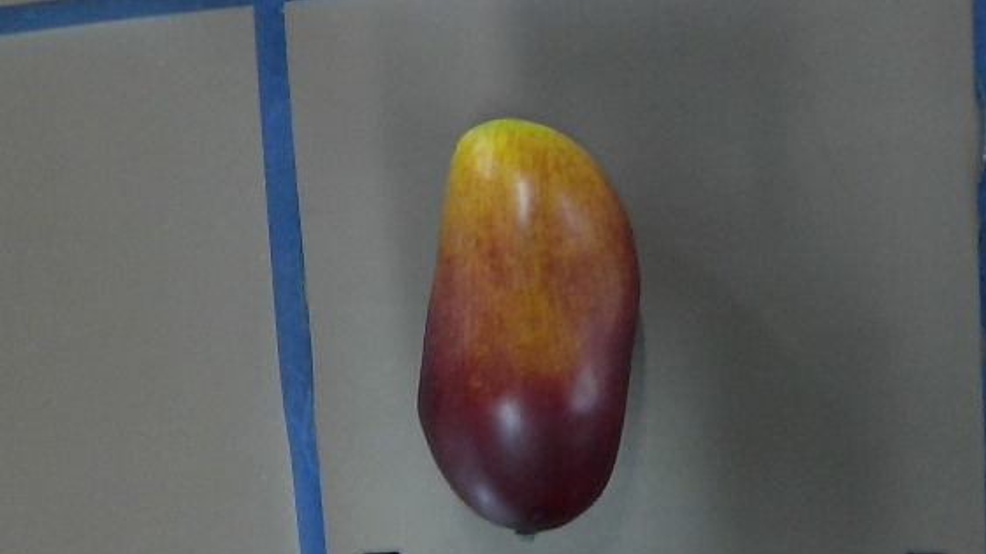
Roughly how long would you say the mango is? 125mm.
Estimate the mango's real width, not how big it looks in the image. 65mm.
